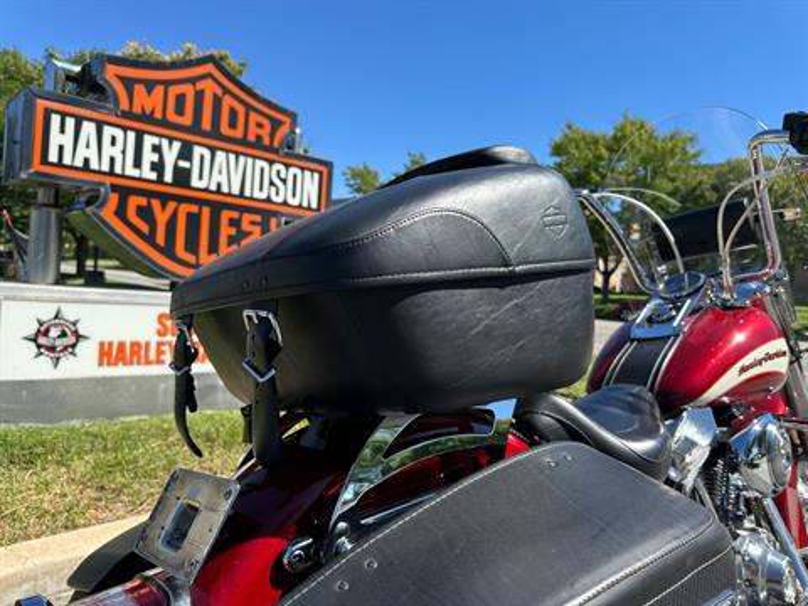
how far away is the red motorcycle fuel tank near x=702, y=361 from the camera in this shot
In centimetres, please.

203 centimeters

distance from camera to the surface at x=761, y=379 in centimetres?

211 centimeters

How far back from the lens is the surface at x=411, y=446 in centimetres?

152 centimeters

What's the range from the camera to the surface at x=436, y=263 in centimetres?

141 centimeters

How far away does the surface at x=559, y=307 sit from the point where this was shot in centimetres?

149 centimeters

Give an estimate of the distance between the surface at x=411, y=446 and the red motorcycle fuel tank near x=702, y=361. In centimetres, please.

79 centimeters

